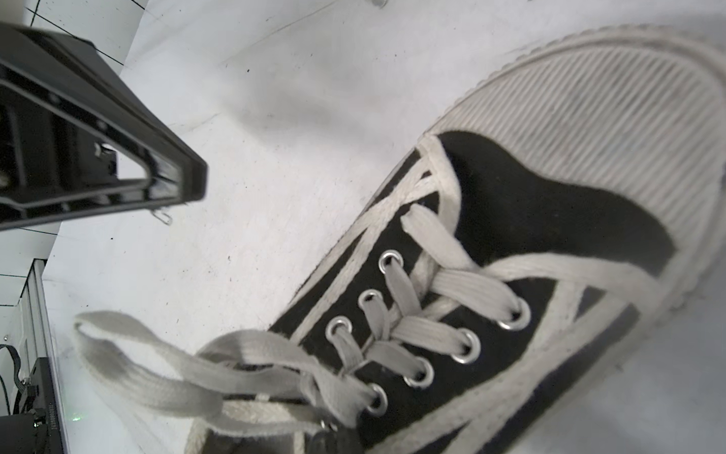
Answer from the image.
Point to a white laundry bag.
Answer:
I can't answer that: there isn't a white laundry bag in the photo.
Estimate the distance from the camera to pixel column 706, row 194. Measure in millimetres. Roughly is fine.
Answer:
It's roughly 81 millimeters from the lens.
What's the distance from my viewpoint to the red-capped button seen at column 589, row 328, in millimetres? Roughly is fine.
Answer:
This image doesn't seem to have a red-capped button in it.
